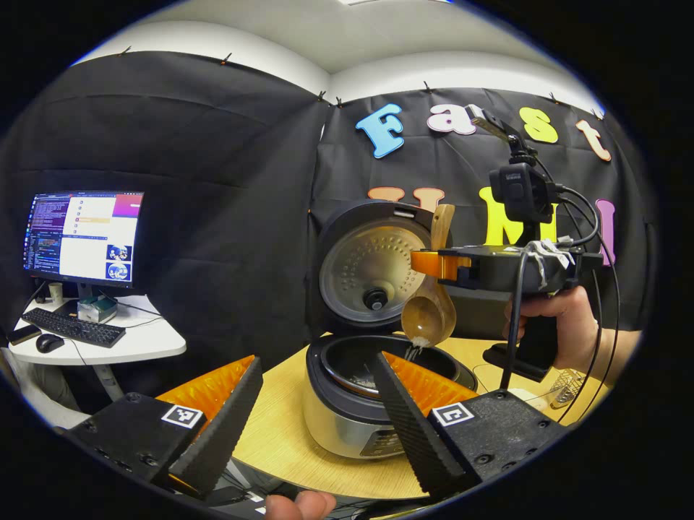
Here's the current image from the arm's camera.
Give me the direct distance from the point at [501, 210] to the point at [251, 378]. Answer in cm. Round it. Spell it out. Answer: eighty-four centimetres
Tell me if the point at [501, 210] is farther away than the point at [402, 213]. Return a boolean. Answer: true
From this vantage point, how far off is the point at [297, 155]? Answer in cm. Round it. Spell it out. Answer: ninety-three centimetres
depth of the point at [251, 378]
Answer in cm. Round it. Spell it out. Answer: eleven centimetres
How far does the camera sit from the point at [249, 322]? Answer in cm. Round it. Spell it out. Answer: eighty-four centimetres
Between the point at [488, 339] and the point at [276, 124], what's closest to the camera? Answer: the point at [488, 339]
